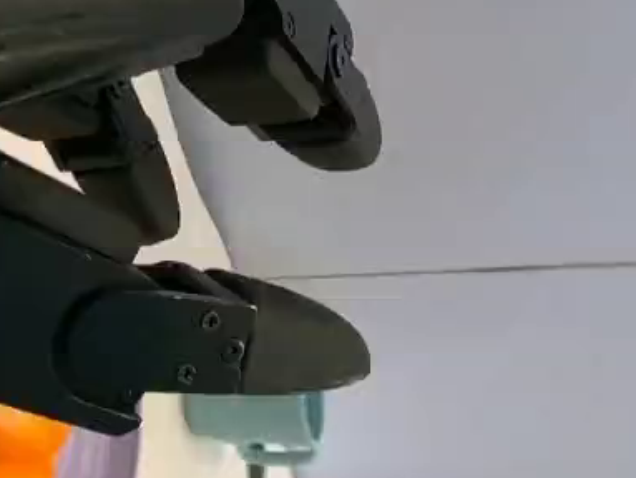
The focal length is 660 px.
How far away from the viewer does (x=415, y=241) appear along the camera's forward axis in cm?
58.7

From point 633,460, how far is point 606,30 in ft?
1.42

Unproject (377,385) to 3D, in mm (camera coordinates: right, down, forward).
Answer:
(60, 153, 701)

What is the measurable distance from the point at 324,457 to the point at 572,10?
55.8cm

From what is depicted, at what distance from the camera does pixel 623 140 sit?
0.50 metres

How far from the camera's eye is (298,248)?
0.62 m

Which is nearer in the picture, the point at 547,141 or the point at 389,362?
the point at 547,141

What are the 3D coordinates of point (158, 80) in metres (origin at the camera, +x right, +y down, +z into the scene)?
(-0.133, -0.132, 0.528)

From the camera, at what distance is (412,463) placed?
75.6 centimetres

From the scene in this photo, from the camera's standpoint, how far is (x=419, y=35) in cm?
48.5

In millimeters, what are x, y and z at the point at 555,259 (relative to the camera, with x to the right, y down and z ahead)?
(196, 16, 569)

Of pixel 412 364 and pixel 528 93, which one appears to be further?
pixel 412 364

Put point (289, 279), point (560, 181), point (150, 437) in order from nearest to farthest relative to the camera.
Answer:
point (150, 437) < point (560, 181) < point (289, 279)

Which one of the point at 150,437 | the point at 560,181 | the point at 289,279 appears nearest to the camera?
the point at 150,437

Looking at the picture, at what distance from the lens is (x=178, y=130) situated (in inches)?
22.52

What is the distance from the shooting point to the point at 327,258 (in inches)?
24.41

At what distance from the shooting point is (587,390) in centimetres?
63.9

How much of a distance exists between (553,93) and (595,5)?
67mm

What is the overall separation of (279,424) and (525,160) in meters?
0.28

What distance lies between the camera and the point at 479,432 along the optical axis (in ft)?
2.30

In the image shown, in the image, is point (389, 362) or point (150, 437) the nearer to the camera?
point (150, 437)

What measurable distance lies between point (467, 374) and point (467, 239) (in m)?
0.16

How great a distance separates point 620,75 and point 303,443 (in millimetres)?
352
